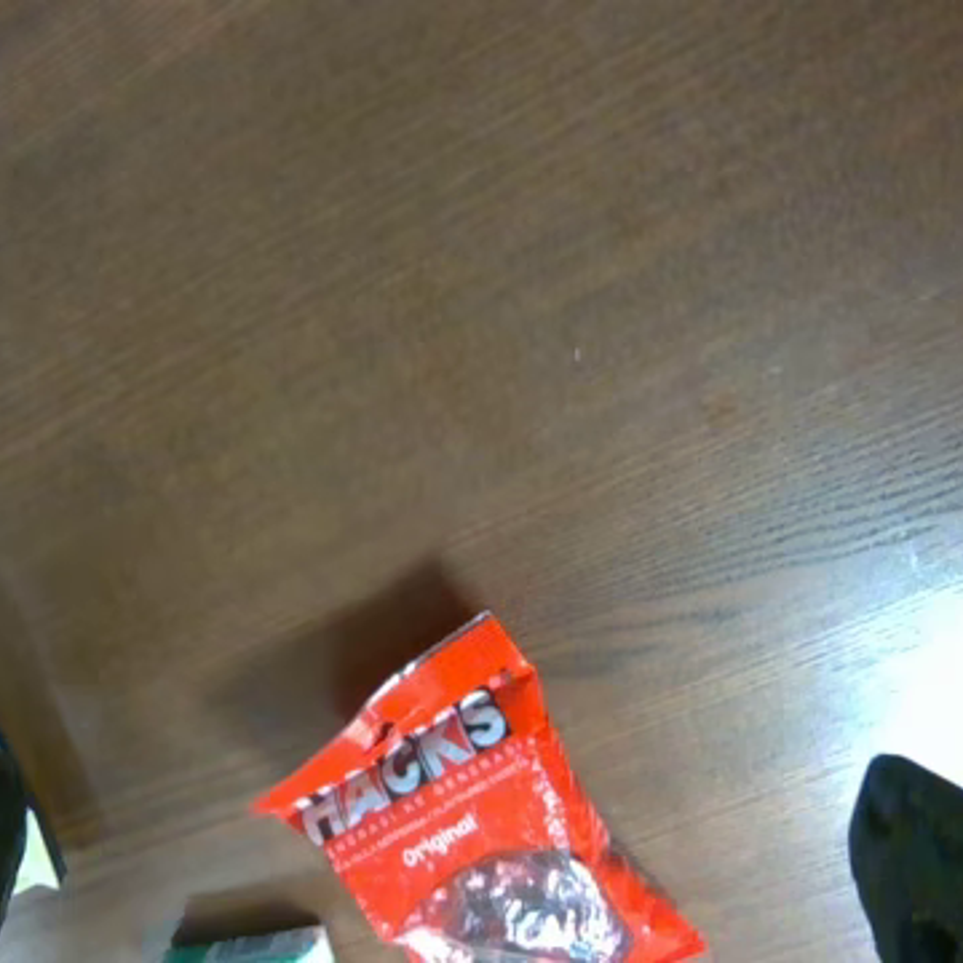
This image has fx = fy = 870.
Robot: what's my move to the snack bag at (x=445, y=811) in my own frame, on all axes? In cm, please.
0 centimetres right, 17 centimetres down and 16 centimetres forward
